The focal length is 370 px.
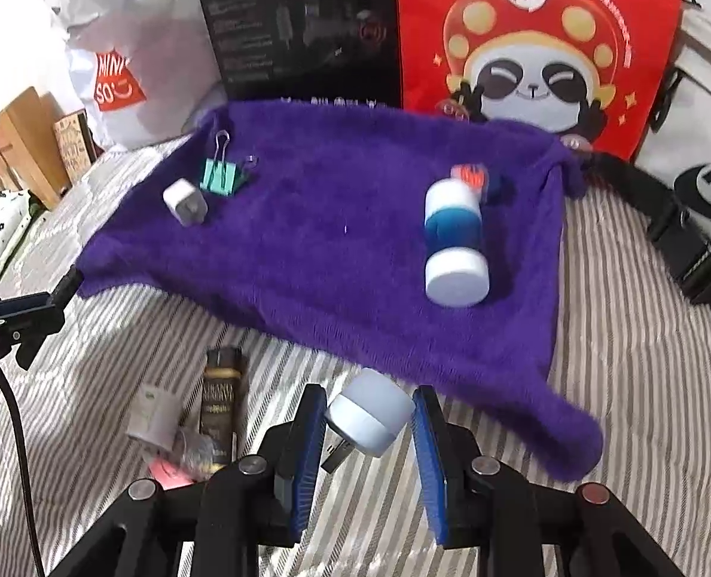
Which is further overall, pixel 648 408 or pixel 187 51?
pixel 187 51

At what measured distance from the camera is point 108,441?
185 mm

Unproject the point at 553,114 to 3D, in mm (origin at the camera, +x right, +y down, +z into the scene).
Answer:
(168, -151, 257)

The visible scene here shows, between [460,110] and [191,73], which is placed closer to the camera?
[460,110]

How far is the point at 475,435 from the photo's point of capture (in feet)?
0.551

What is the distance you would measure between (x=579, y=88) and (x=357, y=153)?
0.203m

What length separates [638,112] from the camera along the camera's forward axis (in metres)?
0.219

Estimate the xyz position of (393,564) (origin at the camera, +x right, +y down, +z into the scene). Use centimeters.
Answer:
(1.7, 13.0, 13.6)

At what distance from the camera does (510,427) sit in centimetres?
16.4

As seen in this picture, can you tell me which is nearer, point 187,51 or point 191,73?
point 187,51

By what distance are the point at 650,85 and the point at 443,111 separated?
0.194m

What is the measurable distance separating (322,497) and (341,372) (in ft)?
0.228

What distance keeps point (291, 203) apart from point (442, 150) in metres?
0.130

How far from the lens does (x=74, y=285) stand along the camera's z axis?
0.623 feet

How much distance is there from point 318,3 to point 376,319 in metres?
0.288

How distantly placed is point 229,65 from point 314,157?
172 mm

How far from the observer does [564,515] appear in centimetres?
5.8

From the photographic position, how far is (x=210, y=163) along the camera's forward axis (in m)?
0.301

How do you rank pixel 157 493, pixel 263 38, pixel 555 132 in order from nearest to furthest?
pixel 157 493, pixel 555 132, pixel 263 38

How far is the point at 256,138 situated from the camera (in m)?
0.339

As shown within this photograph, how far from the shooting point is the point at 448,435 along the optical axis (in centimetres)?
8.6

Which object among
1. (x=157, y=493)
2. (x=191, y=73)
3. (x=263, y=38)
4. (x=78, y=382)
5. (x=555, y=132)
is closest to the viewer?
(x=157, y=493)

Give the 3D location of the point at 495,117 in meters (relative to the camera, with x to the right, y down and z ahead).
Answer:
(0.120, -0.150, 0.279)
